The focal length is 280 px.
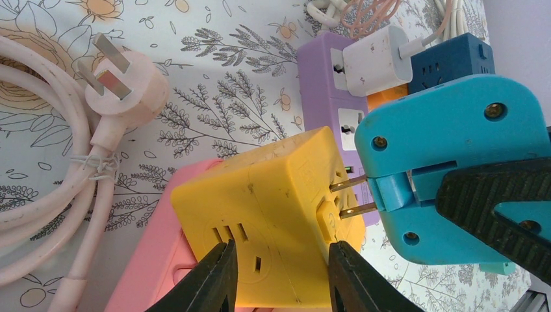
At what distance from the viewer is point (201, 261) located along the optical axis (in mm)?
76

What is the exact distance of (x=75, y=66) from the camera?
5.69 inches

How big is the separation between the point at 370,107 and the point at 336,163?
14.3 centimetres

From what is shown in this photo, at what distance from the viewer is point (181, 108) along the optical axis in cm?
17.6

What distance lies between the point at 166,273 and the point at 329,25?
22.8 cm

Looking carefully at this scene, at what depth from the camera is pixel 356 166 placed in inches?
8.85

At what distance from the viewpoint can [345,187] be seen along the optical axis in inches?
4.81

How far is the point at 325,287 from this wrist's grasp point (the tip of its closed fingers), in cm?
2.0

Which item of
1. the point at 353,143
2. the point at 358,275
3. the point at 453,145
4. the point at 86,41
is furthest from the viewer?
the point at 353,143

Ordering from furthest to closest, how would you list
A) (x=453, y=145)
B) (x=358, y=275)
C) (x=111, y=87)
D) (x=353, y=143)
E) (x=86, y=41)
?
(x=353, y=143) → (x=86, y=41) → (x=111, y=87) → (x=453, y=145) → (x=358, y=275)

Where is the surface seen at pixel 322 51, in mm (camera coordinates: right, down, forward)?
(36, -81, 220)

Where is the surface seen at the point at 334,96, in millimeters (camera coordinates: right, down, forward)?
(45, -46, 219)

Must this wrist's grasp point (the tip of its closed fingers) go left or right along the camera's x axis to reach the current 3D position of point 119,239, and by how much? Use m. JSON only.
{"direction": "left", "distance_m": 0.085}

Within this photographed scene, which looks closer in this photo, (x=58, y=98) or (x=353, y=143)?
(x=58, y=98)

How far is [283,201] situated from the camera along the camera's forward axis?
0.09 meters

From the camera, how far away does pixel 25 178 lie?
128 millimetres

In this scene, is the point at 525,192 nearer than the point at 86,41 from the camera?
Yes

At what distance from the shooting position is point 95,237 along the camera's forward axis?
0.430ft

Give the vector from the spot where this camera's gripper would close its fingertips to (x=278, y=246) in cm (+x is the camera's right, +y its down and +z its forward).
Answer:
(-0.1, -0.2, 0.4)

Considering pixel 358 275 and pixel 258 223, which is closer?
pixel 358 275

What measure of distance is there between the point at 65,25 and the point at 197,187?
0.12 metres

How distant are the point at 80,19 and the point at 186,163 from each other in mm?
95

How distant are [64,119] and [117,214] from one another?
5.4 cm

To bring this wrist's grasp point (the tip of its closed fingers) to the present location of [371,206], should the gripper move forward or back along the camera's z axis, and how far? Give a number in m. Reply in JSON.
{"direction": "forward", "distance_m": 0.024}

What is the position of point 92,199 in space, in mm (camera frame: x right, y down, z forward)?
(-92, 22, 140)

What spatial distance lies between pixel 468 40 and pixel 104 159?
29.3 centimetres

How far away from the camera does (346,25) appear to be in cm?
25.2
